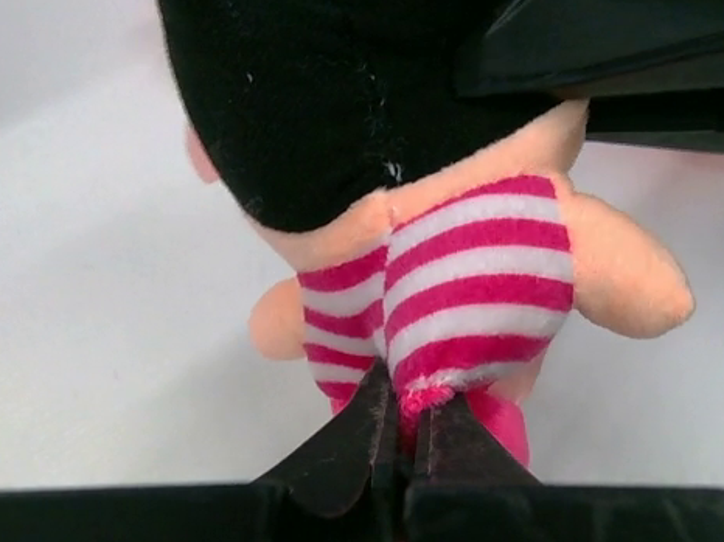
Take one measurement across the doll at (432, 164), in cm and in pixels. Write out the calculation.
Actual span ≈ 7.6 cm
Endpoints: (254, 226), (585, 112)
Apparent span = sqrt((585 - 254)^2 + (226 - 112)^2) = 350 px
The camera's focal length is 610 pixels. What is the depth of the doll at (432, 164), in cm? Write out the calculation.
Distance = focal length * actual span / apparent span = 610 * 7.6 / 350 = 13.2 cm
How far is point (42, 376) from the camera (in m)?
0.308
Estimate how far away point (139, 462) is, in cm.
30.1
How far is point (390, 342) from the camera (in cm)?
12.4
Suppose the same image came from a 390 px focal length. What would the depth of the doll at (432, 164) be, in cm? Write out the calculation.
Distance = focal length * actual span / apparent span = 390 * 7.6 / 350 = 8.5 cm
